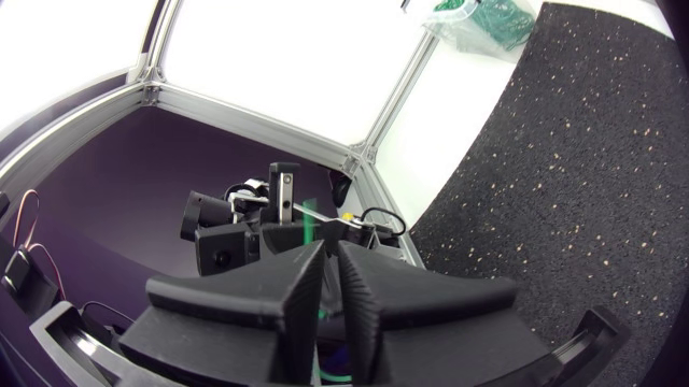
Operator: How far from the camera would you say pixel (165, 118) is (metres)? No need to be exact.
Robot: Looks like 1.90 metres.
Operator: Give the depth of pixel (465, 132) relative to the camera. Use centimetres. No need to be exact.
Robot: 43 centimetres from the camera.
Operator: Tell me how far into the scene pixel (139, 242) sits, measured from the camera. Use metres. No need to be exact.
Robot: It's about 1.08 metres away.
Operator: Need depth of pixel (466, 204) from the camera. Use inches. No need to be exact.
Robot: Roughly 15 inches.
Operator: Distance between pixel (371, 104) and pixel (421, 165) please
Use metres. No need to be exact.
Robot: Around 0.30 metres, point to point.
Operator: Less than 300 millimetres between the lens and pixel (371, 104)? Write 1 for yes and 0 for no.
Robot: 0
